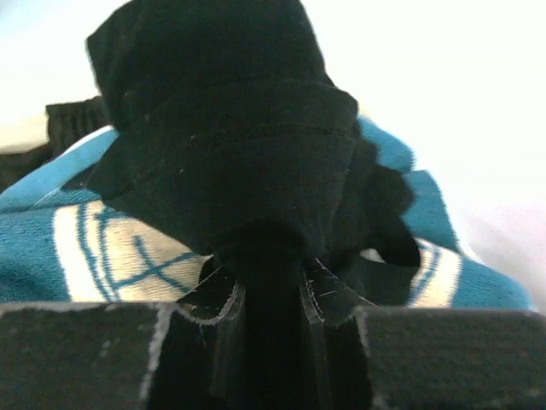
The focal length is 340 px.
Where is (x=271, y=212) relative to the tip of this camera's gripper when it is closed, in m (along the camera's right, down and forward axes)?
(0.000, -0.014, -0.045)

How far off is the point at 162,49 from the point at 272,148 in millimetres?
46

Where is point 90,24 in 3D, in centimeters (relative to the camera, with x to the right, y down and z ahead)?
(-19.1, -18.3, 34.4)

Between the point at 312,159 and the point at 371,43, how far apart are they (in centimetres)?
40.1

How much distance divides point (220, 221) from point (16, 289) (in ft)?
0.441

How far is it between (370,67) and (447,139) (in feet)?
0.478

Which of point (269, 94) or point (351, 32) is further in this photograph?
point (351, 32)

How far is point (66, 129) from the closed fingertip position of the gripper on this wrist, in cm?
16.8

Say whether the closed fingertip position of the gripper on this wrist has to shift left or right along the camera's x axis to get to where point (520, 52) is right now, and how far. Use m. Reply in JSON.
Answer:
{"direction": "right", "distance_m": 0.235}

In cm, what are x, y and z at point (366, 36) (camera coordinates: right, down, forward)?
(12.3, -22.2, 44.8)

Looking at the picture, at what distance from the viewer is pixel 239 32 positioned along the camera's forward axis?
0.106 metres

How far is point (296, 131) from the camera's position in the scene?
11.2 cm

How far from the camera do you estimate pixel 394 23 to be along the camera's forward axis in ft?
1.343

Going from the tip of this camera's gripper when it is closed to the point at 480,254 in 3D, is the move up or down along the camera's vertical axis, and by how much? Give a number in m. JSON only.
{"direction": "down", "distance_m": 0.050}

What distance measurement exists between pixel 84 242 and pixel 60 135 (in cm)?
9.0

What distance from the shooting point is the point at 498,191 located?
372 millimetres

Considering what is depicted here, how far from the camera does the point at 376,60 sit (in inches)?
17.65

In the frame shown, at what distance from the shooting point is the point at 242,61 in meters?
0.105

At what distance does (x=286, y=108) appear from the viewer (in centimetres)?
11.0

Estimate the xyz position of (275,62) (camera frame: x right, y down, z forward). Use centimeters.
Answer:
(0.0, -4.6, 11.0)

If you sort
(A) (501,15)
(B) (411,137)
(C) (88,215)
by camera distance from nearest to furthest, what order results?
(C) (88,215)
(A) (501,15)
(B) (411,137)

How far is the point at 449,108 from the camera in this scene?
1.272 feet

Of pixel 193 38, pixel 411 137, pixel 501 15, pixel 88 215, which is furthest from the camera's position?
pixel 411 137

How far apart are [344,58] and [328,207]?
42.0cm

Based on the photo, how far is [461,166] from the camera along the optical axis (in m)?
0.399

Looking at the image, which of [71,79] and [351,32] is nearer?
[71,79]
